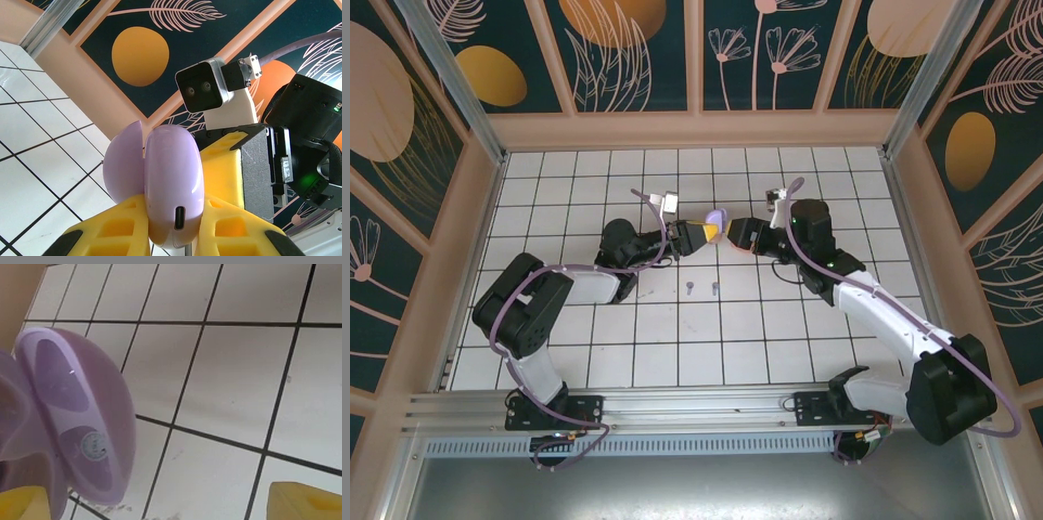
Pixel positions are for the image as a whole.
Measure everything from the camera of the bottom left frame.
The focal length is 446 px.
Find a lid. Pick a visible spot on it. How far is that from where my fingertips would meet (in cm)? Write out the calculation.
Where the fingertips would meet: at (157, 507), depth ≈ 9.3 cm
Lid: at (79, 412), depth ≈ 10.6 cm
Forward = object depth − fingertip depth = 10.6 − 9.3 = 1.3 cm
Right of the fingertips ≈ -1.8 cm
Down from the fingertips ≈ -1.8 cm
Straight-line distance = √(forward² + right² + down²) = √(1.3² + (-1.8)² + (-1.8)²) = 2.9 cm
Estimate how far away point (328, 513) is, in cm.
7.4
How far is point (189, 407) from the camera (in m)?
0.393
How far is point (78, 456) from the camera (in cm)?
10.9
